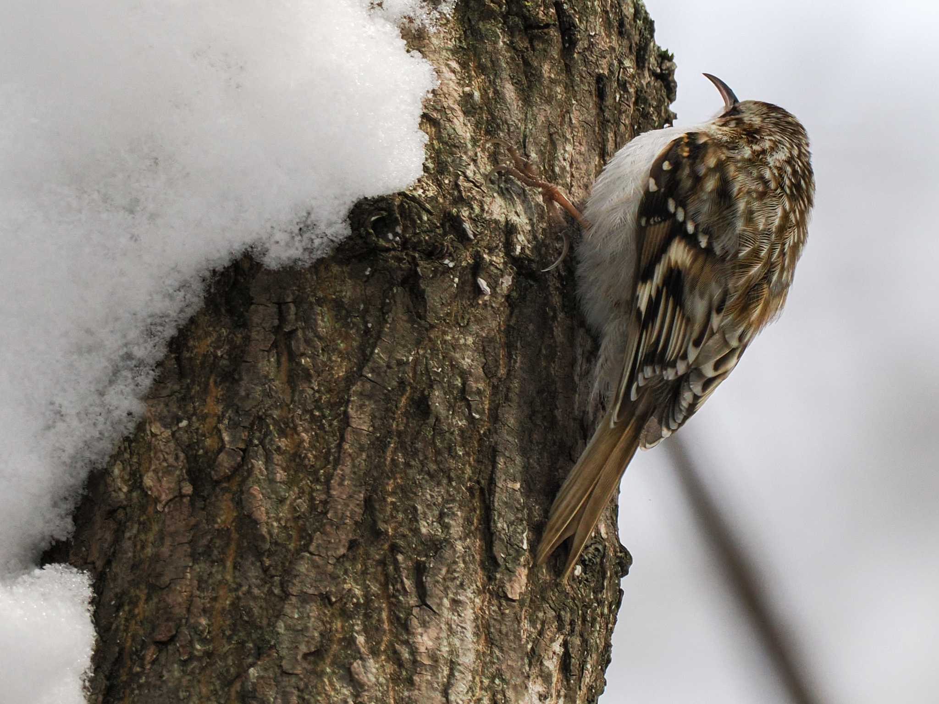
[request] distance camera the bird
I need it in centimetres.
[reply] It's about 28.0 centimetres away.
